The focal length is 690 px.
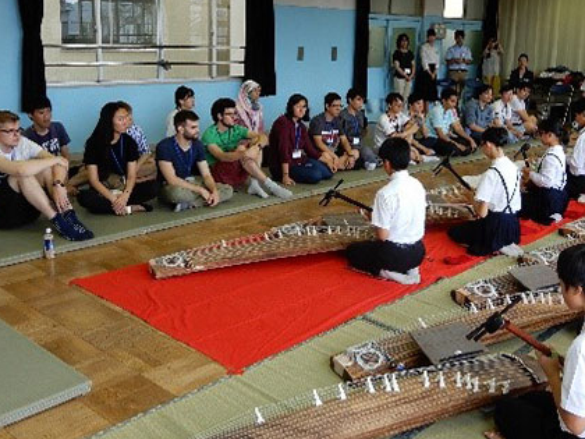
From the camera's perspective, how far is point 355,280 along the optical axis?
4331mm

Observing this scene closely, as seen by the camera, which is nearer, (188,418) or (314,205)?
(188,418)

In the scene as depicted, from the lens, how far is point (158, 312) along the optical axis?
12.5 feet

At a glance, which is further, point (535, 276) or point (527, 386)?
point (535, 276)

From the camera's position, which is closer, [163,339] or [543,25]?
[163,339]

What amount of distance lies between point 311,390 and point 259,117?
4641 mm

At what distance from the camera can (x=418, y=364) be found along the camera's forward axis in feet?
9.92

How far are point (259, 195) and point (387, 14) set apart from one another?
6.59 metres

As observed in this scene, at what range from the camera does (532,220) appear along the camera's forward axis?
5.80 m

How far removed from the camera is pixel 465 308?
12.7ft

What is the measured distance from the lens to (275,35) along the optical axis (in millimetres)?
9671

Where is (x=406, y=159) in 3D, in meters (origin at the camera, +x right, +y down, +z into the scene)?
(0.67, -0.35, 4.09)

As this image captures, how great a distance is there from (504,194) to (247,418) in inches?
110

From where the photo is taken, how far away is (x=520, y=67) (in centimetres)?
1240

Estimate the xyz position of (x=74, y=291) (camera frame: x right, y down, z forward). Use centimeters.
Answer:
(-128, 43, 412)

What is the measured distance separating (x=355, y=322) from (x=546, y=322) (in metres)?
1.00

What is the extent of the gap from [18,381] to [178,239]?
7.31 feet

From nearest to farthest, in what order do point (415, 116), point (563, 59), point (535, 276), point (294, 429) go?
point (294, 429), point (535, 276), point (415, 116), point (563, 59)

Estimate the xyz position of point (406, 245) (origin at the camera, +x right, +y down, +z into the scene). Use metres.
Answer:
(0.70, 0.16, 4.28)

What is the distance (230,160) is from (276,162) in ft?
2.36

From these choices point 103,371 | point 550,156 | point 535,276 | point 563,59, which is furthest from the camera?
point 563,59

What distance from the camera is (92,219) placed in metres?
5.51

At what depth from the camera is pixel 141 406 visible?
2.92 meters
